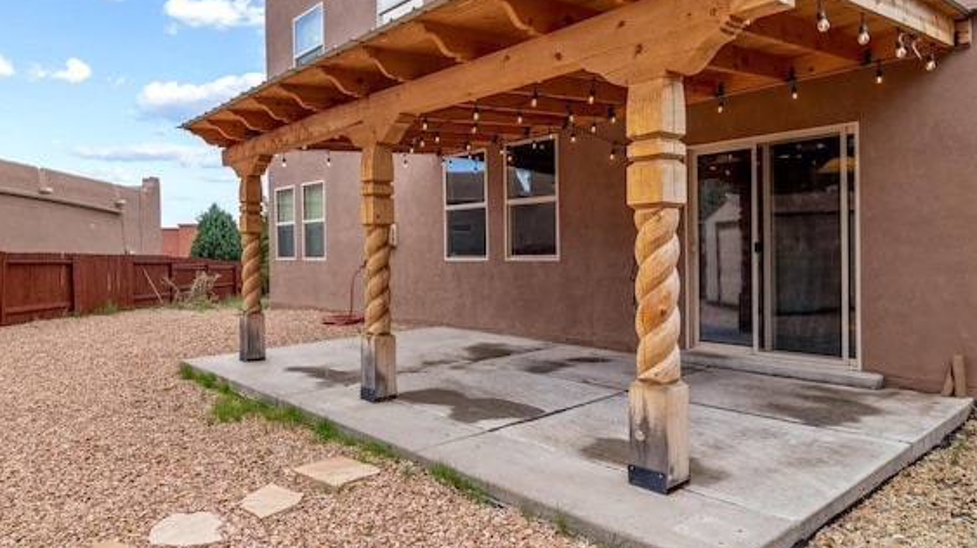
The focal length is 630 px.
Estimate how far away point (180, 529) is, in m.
3.022
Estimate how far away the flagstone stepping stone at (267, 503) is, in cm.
333.2
